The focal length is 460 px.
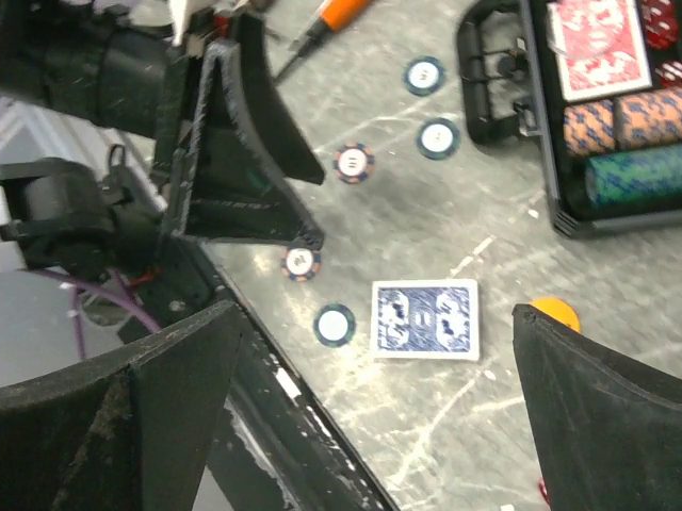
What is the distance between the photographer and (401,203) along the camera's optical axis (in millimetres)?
427

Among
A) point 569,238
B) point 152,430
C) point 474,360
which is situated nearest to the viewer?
point 152,430

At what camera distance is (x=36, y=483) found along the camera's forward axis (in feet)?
0.230

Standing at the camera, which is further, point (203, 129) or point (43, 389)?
point (203, 129)

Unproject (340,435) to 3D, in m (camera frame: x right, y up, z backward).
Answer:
(0.001, -0.163, -0.420)

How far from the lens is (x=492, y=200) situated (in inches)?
15.61

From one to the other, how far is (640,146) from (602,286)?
0.113 metres

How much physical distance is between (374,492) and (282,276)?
213 millimetres

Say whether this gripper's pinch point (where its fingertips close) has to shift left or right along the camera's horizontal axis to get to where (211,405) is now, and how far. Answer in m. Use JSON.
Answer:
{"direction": "left", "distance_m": 0.046}

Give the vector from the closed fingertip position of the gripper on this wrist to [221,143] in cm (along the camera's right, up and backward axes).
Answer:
(-6.9, 7.3, -8.4)

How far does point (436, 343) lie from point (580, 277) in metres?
0.131

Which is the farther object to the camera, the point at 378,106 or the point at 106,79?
the point at 378,106

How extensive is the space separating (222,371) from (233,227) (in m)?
0.137

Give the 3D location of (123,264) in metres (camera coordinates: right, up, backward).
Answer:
(-0.208, -0.009, -0.469)

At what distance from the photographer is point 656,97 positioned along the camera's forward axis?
320 millimetres

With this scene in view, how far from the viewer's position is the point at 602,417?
80mm

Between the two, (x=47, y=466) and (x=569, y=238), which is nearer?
(x=47, y=466)

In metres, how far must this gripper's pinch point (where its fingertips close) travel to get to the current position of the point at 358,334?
0.280

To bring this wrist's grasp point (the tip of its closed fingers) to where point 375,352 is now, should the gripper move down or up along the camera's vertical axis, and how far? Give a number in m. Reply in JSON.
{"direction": "down", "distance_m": 0.065}

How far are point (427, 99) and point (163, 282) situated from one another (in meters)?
0.324

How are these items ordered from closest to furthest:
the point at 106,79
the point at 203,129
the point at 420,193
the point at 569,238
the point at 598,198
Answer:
the point at 203,129, the point at 106,79, the point at 598,198, the point at 569,238, the point at 420,193

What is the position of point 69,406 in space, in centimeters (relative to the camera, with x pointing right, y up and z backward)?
(-4.2, -2.3, -7.6)

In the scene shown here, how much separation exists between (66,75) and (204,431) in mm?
211

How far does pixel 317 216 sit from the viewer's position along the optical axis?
45.7cm

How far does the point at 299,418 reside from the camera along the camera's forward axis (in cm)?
43.1

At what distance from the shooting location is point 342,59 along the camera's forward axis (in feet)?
1.551

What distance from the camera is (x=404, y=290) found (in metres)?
0.395
